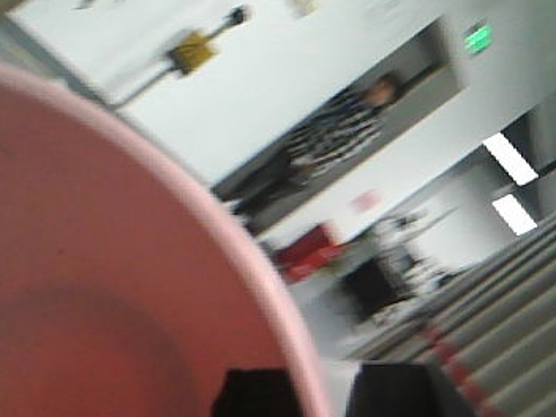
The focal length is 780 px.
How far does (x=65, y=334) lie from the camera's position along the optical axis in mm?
161

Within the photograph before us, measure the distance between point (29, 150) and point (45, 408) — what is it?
0.189 ft

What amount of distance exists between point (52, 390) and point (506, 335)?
3.367 m

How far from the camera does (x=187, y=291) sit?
0.146 meters

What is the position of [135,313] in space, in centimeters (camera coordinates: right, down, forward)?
(-2.9, 2.1, 15.7)

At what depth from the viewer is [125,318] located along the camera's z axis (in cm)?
15.8

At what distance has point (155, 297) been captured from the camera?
153 mm

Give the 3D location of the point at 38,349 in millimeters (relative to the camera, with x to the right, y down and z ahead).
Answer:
(-48, 29, 161)

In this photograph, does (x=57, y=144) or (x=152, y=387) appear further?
(x=152, y=387)

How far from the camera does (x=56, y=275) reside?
15.8 centimetres

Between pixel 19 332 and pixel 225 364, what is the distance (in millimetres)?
44

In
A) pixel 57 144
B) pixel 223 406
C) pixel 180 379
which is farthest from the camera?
pixel 180 379

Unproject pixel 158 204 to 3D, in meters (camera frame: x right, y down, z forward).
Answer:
(-0.020, -0.001, 0.134)

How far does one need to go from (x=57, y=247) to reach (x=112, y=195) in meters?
0.023

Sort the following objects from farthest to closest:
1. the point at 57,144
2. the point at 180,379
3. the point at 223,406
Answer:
the point at 180,379 → the point at 57,144 → the point at 223,406

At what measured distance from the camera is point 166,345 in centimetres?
15.8

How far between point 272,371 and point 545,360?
335.0cm

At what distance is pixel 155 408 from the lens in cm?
15.9

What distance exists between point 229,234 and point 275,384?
0.88 inches

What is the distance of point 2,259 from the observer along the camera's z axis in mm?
157

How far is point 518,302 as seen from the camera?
336.1cm

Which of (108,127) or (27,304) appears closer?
(108,127)

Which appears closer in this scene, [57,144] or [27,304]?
[57,144]
